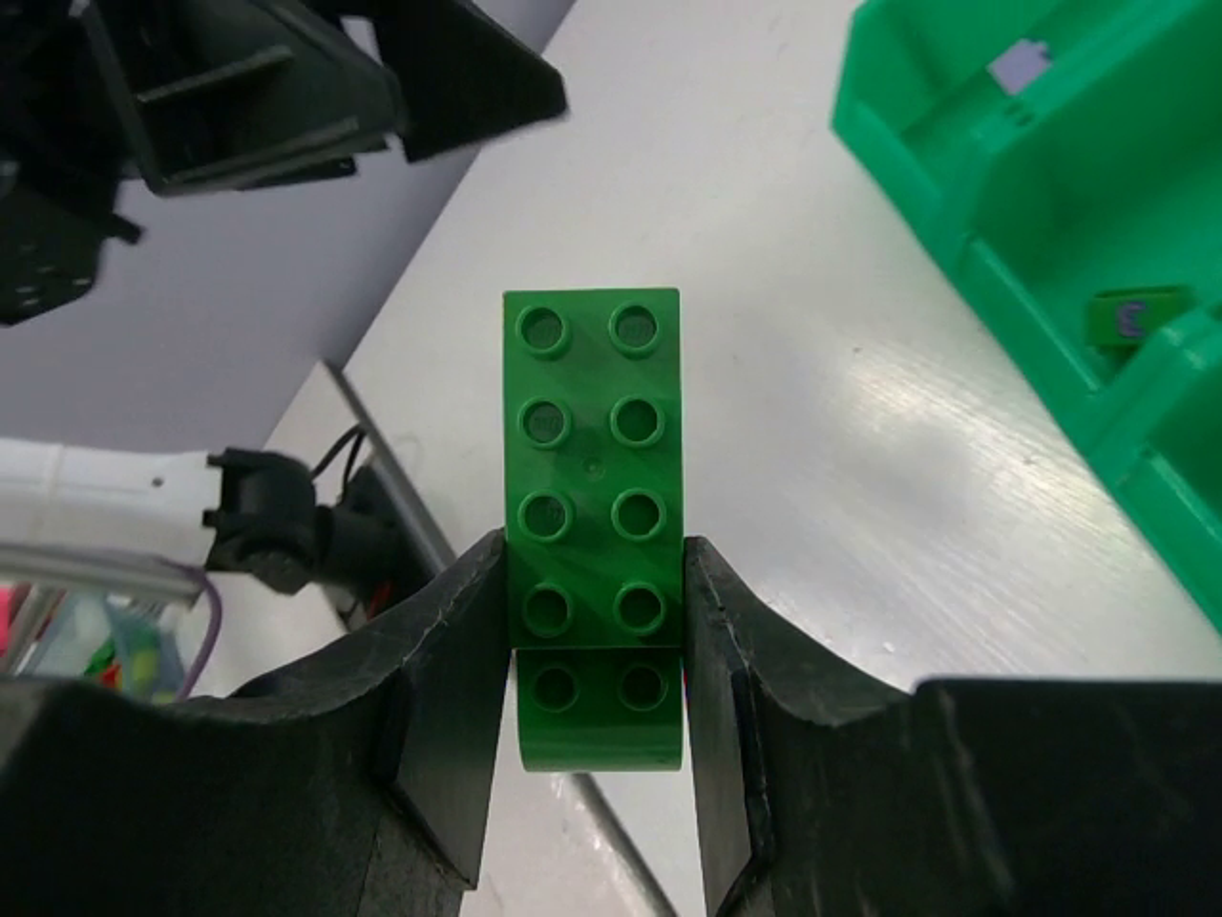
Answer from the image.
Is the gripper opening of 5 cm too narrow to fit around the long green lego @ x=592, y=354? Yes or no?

no

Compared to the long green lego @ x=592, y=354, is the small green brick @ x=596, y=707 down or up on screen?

down

